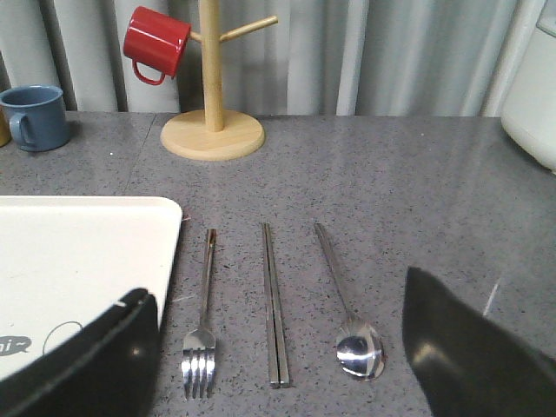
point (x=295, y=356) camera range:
33 cm.
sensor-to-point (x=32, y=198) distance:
46 cm.
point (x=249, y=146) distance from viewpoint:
59 cm.
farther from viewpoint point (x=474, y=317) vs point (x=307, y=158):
Point (x=307, y=158).
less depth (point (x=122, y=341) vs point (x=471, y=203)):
Point (x=122, y=341).
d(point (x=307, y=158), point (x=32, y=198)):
33 cm.
